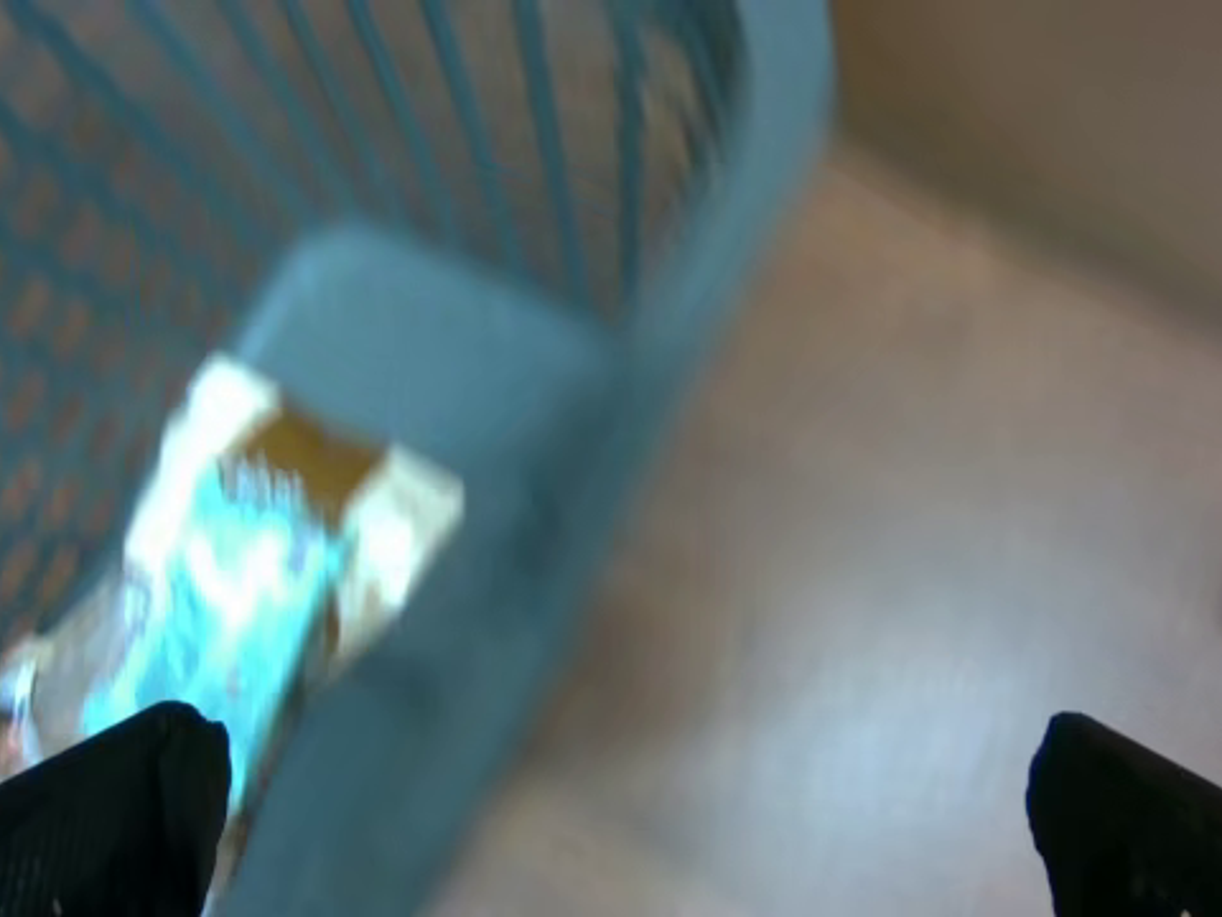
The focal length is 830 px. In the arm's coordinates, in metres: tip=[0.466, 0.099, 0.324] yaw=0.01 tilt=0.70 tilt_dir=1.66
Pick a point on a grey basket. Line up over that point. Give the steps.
Grey basket: at (428, 199)
Going straight down, the gripper lands at: (653, 686)
Error right in the image: about -0.104 m
Error up in the image: about 0.219 m
Image right, in the arm's axes = (cos(yaw), sin(yaw)) = (cos(0.01), sin(0.01)) = (1.000, 0.010)
Image up, in the arm's axes = (-sin(yaw), cos(yaw)) = (-0.010, 1.000)
Move = error right * image right + error up * image up = -0.104 * (1.000, 0.010) + 0.219 * (-0.010, 1.000) = (-0.106, 0.218) m
Target = tip + move = (0.466, 0.099) + (-0.106, 0.218) = (0.360, 0.317) m
Length of the move = sqrt((-0.106)^2 + 0.218^2) = 0.242 m
Already lined up (within 0.02 m)? 0.242 >= 0.02, so no
